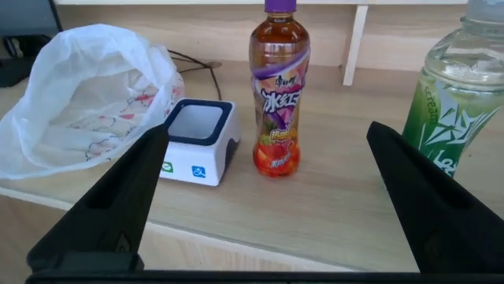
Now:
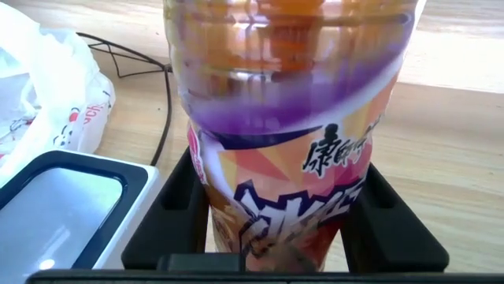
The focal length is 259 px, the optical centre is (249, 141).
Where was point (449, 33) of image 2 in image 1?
[389, 34]
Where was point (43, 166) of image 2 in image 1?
[183, 105]
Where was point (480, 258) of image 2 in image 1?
hidden
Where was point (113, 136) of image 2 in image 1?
hidden
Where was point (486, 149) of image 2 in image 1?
[403, 99]
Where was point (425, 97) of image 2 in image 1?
[376, 74]
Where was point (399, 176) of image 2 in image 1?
[352, 114]
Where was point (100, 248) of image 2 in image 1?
[221, 125]
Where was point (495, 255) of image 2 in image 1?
hidden
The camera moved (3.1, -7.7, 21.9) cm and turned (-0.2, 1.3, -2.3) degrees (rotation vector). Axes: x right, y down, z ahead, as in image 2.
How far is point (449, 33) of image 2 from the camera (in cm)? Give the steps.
Same point in image 1: (389, 34)
Lens distortion: small
Without the rotation = (389, 34) rotated by (0.2, -1.3, 2.3) degrees = (386, 40)
Shift in x = 386 - 449 = -63 px
Pixels from centre = 386 - 249 = 137 px
Depth = (focal length · move right - pixels from centre · move ahead) / shift = (259 · 3.1 - 137 · 21.9) / (-63) = (802.9 - 3000.3) / (-63) = -2197.4 / (-63) = 34.9 cm
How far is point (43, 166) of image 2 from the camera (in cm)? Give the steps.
Same point in image 1: (183, 105)
Lens distortion: small
Without the rotation = (183, 105) rotated by (0.2, -1.3, 2.3) degrees = (178, 101)
Shift in x = 178 - 43 = 135 px
Pixels from centre = 178 - 249 = -71 px
Depth = (focal length · move right - pixels from centre · move ahead) / shift = (259 · 3.1 - (-71) · 21.9) / 135 = (802.9 - (-1554.9)) / 135 = 2357.8 / 135 = 17.5 cm
